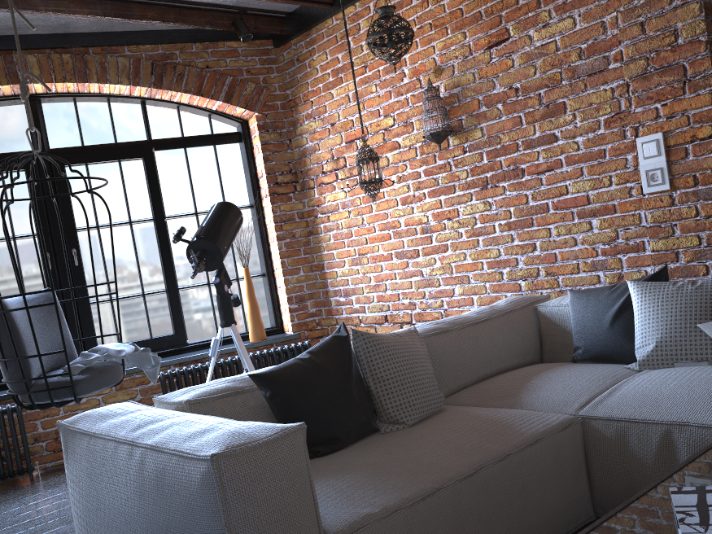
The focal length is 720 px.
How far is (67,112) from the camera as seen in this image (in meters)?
40.2

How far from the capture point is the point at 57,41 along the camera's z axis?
4.67 metres

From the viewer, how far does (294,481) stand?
1.64m

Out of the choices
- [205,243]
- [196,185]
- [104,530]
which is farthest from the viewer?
[196,185]

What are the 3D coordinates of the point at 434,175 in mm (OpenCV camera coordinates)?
(463, -542, 4304)

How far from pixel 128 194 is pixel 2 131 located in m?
7.25

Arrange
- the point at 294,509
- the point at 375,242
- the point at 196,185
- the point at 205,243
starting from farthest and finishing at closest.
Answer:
the point at 196,185 > the point at 375,242 > the point at 205,243 > the point at 294,509

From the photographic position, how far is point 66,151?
4.94 metres

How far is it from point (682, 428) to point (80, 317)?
398cm

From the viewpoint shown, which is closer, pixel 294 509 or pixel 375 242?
pixel 294 509

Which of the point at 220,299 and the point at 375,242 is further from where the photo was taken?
the point at 375,242

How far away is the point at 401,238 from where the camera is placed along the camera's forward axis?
458 cm

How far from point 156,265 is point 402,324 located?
126 feet

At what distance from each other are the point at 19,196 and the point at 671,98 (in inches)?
1616

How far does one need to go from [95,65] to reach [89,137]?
127 ft

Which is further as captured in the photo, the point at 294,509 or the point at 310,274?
the point at 310,274

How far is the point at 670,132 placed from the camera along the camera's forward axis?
323 centimetres

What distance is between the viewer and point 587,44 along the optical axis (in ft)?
11.4

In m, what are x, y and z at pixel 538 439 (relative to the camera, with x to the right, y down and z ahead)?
(0.58, 0.55, 2.27)

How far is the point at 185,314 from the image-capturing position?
41.7 meters

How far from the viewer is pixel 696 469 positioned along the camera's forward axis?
1.65 m

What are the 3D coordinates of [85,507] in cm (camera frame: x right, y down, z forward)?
(-80, 71, 209)

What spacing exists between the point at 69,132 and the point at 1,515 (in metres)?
40.2
